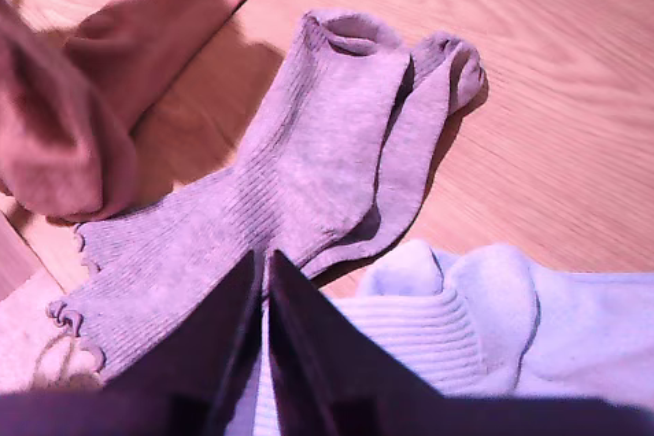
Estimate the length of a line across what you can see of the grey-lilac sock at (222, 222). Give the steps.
Actual span ≈ 21.5 cm
Opposite edges: (89, 349), (404, 50)
Apparent span = √((404 − 89)² + (349 − 50)²) = 434 px
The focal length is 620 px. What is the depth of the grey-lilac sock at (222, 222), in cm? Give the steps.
Distance from the camera = focal length × actual span / apparent span = 620 × 21.5 / 434 = 30.7 cm
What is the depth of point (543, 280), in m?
0.27
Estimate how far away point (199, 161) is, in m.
0.34
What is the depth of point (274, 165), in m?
0.32
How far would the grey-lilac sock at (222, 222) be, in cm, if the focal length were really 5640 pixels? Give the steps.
Distance from the camera = focal length × actual span / apparent span = 5640 × 21.5 / 434 = 279.4 cm
